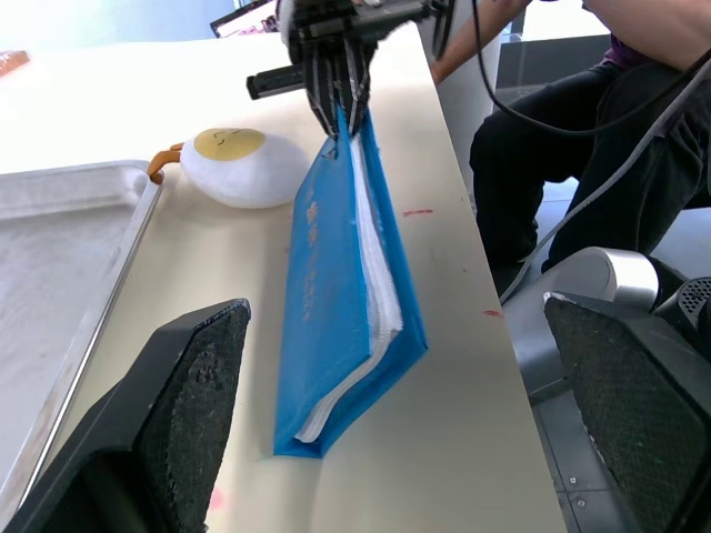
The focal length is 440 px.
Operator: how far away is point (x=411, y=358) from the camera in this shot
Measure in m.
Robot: 0.128 m.
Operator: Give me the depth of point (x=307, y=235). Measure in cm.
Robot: 23.1 cm.
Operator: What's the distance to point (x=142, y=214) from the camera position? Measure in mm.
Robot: 292 mm.
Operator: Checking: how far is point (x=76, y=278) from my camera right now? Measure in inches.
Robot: 10.3 in.
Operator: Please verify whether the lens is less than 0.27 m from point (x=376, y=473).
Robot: Yes.
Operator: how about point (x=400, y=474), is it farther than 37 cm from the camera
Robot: No.
